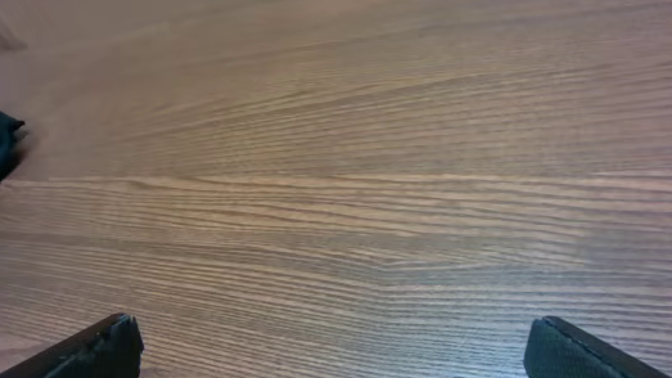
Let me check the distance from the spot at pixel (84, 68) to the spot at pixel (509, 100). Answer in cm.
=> They're about 66.0 cm apart.
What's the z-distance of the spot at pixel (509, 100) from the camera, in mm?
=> Somewhere near 336 mm.
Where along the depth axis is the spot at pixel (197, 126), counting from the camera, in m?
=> I'd say 0.443 m.
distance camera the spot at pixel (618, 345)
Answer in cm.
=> Its depth is about 19.9 cm.
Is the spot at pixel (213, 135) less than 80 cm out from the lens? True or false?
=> true
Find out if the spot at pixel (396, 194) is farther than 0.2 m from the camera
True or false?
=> true
